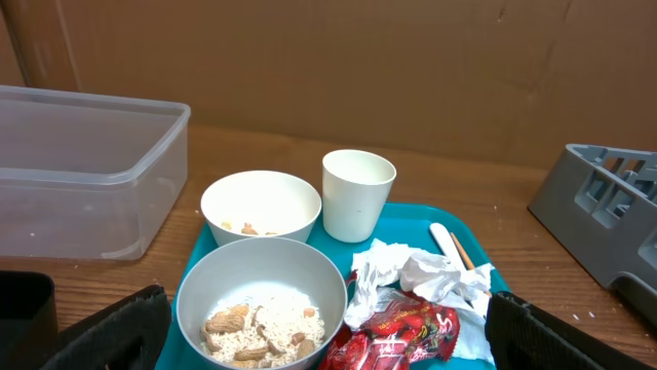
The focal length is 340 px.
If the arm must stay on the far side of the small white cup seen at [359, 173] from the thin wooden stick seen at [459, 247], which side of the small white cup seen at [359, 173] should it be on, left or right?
left

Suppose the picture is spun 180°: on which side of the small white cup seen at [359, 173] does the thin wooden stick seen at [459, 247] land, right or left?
left

